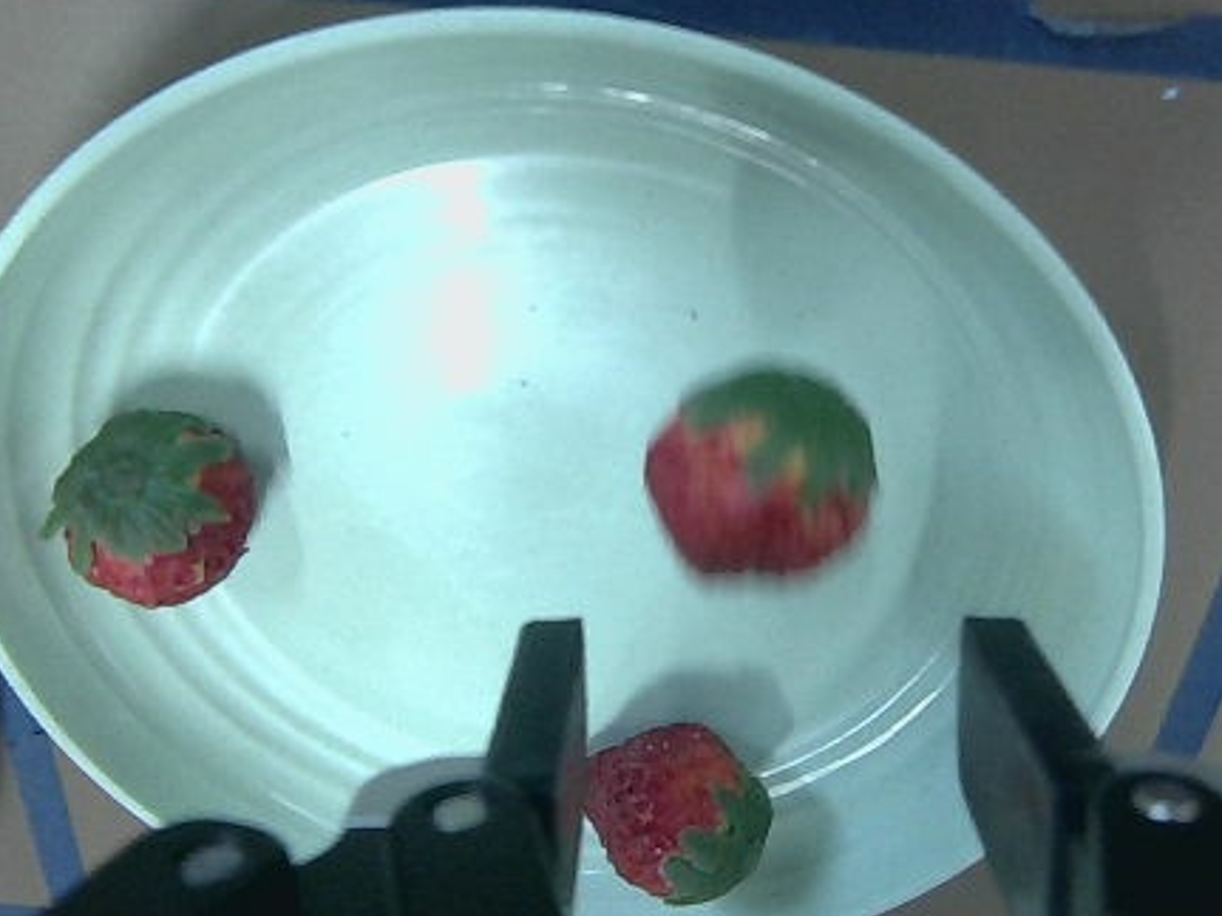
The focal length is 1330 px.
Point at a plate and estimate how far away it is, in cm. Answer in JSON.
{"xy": [435, 250], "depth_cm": 20.3}
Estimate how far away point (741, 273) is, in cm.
20.3
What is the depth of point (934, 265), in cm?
19.3
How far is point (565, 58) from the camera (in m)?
0.173
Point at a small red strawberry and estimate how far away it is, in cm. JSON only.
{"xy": [157, 497], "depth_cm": 21.0}
